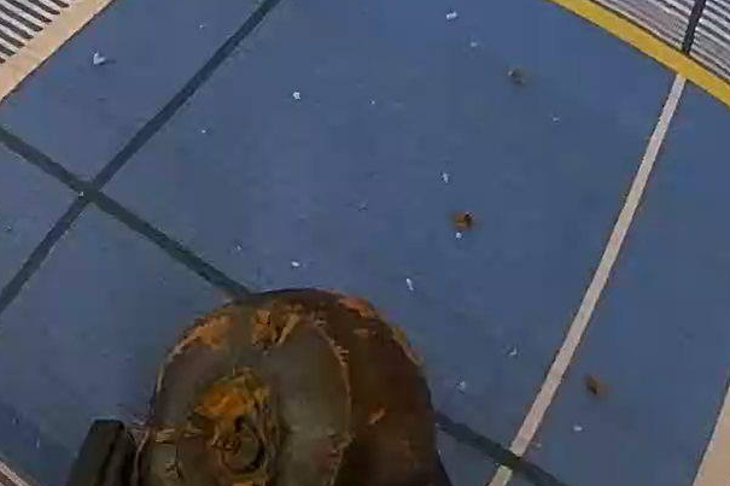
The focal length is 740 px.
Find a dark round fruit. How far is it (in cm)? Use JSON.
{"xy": [285, 439], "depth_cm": 9.5}
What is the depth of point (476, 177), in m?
0.149
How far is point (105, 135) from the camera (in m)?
0.154
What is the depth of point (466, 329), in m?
0.134
